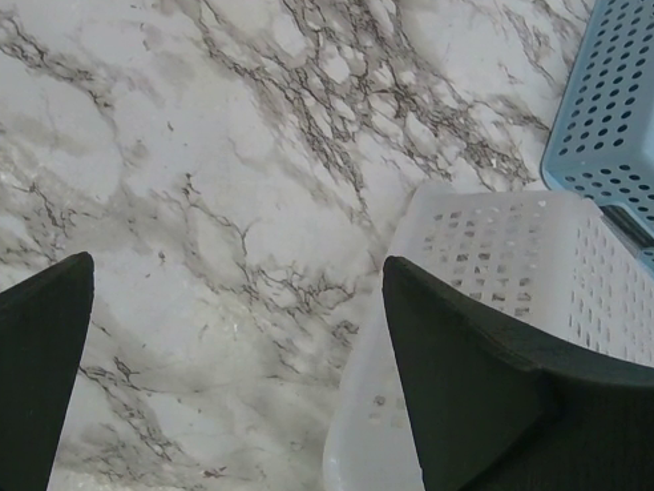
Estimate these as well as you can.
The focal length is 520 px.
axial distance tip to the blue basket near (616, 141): 23.5 centimetres.
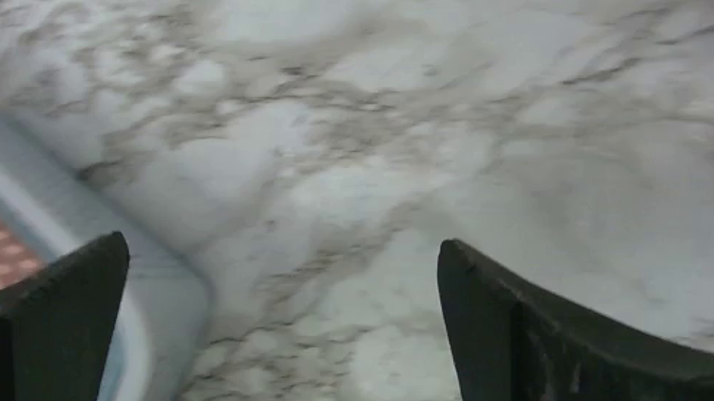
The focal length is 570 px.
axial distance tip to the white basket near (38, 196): 11.9 centimetres.
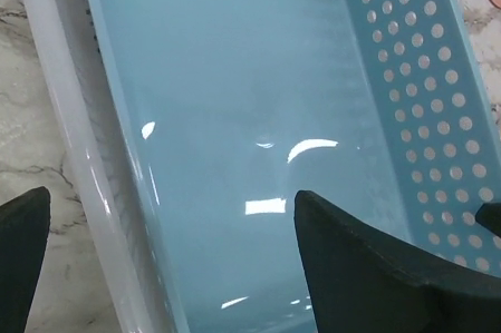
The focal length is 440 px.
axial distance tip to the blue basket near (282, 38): 19.1 centimetres.
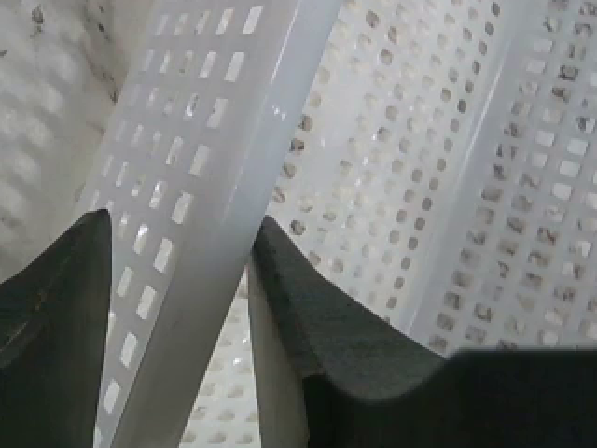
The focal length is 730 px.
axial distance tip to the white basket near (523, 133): 13.1 centimetres.
